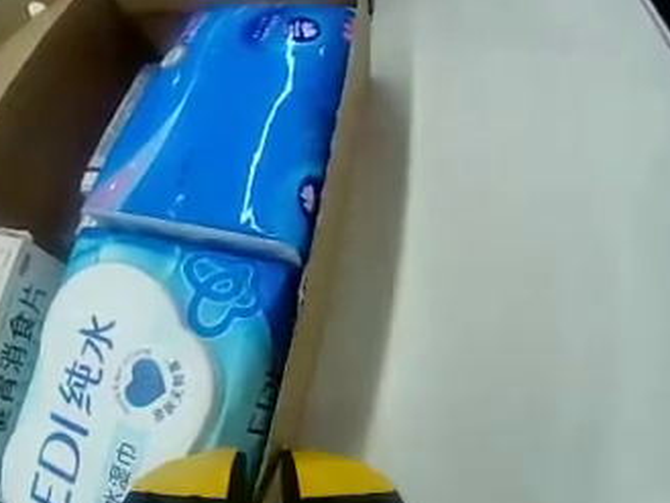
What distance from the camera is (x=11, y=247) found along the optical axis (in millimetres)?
138

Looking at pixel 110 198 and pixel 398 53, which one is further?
pixel 398 53

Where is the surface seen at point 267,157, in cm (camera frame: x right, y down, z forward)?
(-2.4, -3.5, 15.4)

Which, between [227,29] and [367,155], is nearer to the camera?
[227,29]

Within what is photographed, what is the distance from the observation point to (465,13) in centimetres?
27.4

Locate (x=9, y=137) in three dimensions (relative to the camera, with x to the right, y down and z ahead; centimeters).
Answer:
(-14.5, -5.4, 14.9)

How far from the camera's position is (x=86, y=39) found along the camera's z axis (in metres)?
0.182

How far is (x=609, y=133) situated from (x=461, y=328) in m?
0.170

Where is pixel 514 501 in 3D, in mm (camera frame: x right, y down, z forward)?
(84, 107, 155)

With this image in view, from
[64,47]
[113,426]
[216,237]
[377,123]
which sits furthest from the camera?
[377,123]

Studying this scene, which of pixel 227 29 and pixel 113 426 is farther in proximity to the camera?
pixel 227 29

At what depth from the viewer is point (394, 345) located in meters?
0.185

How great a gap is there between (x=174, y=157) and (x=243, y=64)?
54mm

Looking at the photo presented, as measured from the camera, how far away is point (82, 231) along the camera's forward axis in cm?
15.7

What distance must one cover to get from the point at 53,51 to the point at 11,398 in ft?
0.553

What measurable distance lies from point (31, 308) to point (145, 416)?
0.081 m

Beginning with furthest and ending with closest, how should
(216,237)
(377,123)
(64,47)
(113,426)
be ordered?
(377,123) > (64,47) > (216,237) > (113,426)

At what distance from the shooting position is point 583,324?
185 mm

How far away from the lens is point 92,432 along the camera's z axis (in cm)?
11.3

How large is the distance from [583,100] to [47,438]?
1.103ft

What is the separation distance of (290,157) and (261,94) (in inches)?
1.34

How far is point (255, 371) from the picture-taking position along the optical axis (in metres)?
0.134

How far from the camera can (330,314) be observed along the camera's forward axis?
0.191m
